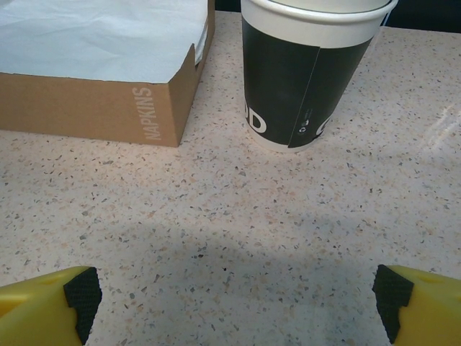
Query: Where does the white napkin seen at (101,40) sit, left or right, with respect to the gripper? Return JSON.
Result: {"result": "left"}
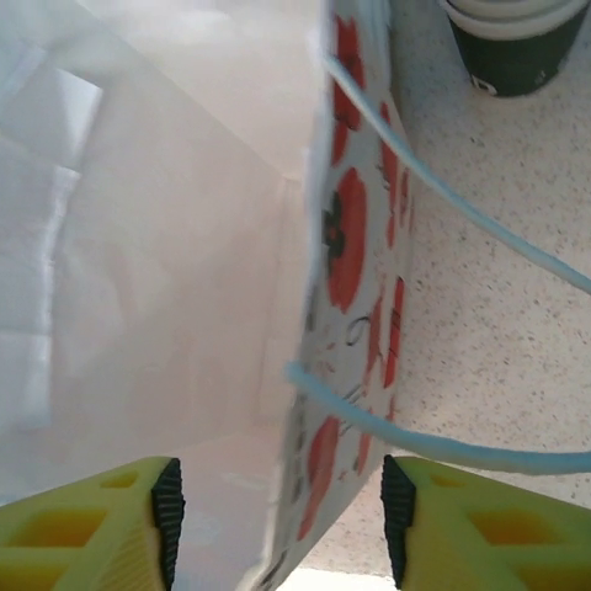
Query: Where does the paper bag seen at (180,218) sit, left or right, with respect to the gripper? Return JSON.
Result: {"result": "left"}
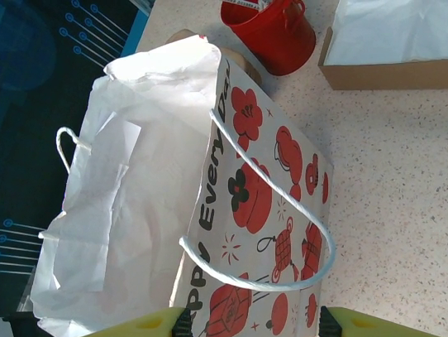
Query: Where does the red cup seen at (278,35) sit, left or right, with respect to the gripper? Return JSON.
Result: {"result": "right"}
